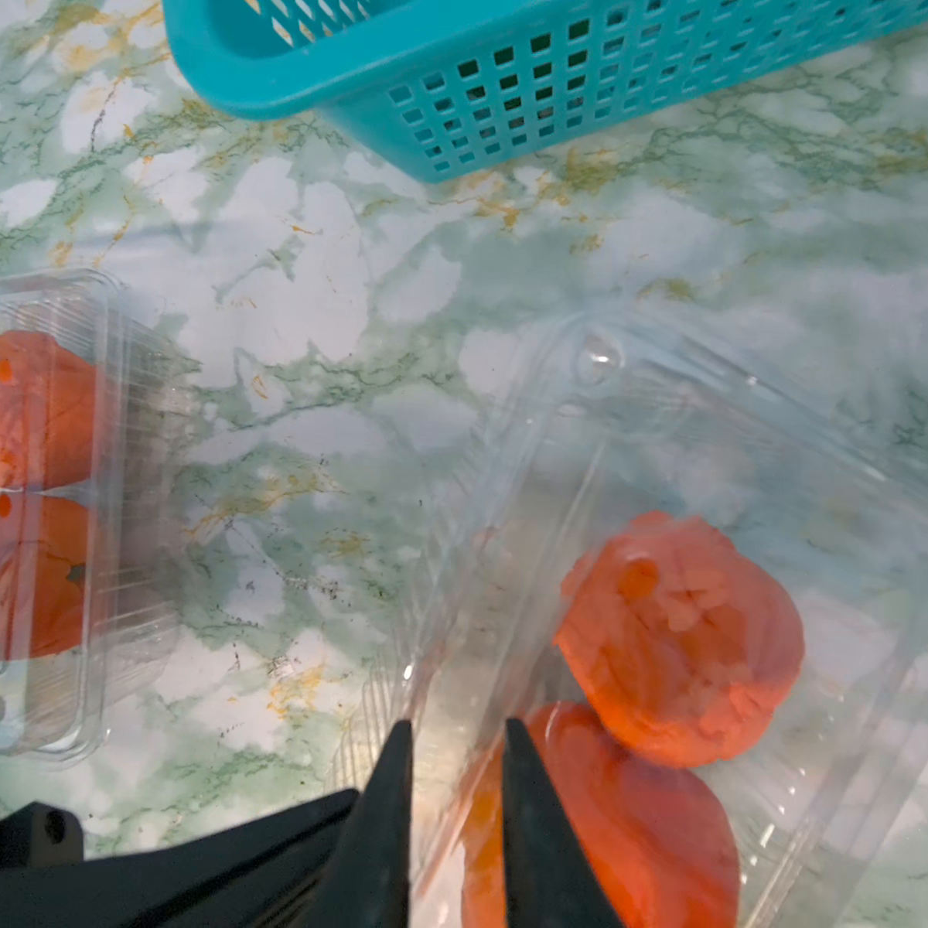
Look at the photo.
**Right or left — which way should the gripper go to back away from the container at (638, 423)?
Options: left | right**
left

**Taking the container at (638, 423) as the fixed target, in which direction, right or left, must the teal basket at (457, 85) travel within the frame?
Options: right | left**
right

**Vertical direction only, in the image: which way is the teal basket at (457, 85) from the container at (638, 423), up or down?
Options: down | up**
up

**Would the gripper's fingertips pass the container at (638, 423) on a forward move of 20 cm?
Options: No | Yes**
Yes

